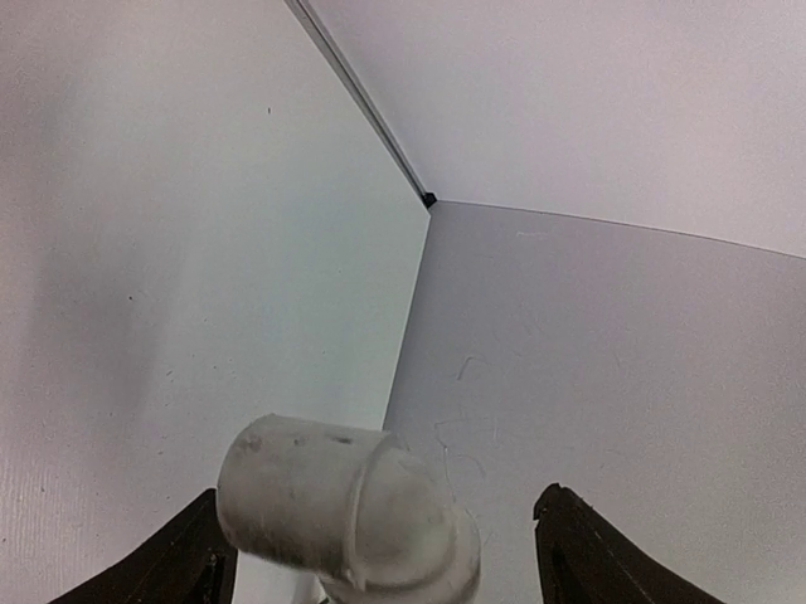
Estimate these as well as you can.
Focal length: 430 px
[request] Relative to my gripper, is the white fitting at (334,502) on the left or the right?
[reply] left
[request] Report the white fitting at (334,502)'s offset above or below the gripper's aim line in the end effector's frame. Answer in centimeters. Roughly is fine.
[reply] up 3
